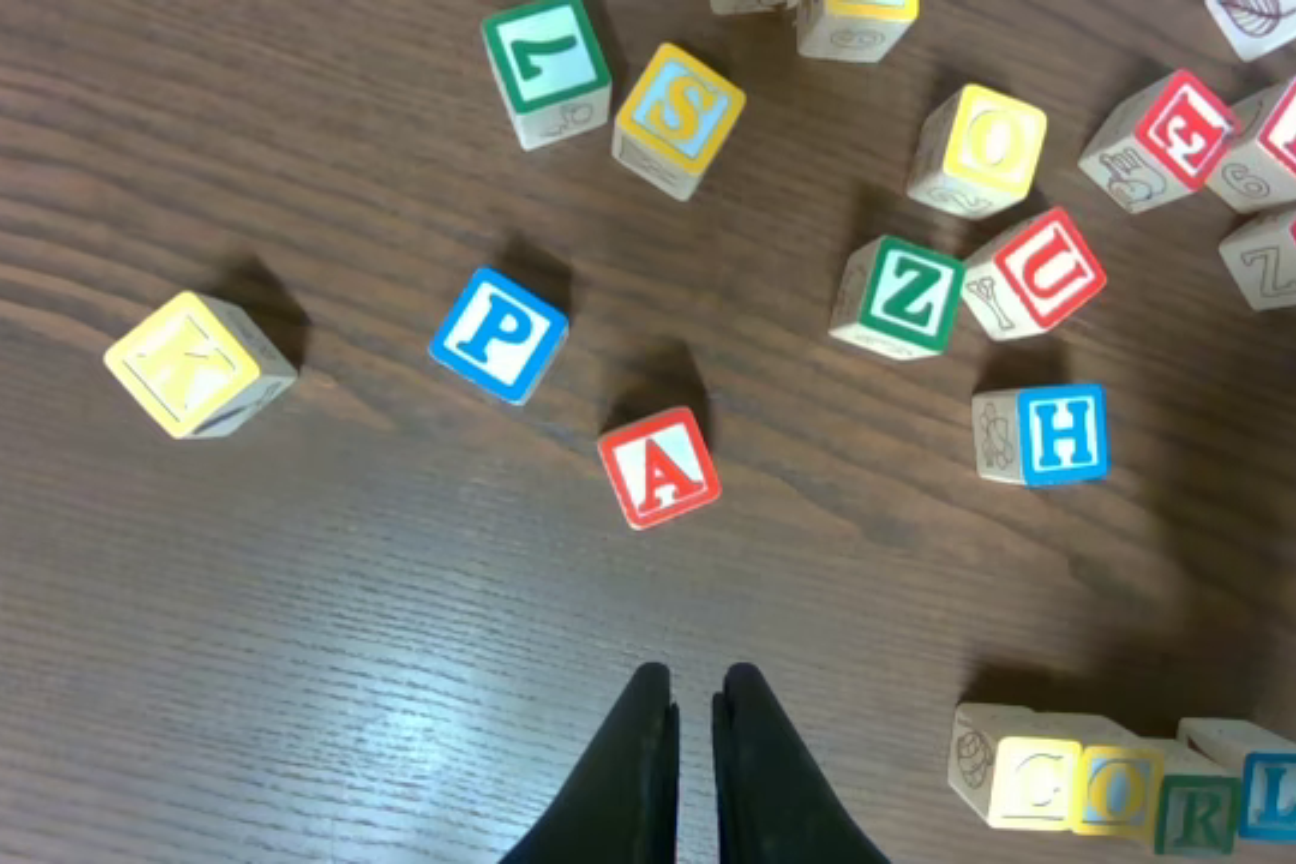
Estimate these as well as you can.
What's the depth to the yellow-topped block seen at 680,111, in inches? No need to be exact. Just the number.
9

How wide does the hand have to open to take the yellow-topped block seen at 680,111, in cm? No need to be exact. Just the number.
3

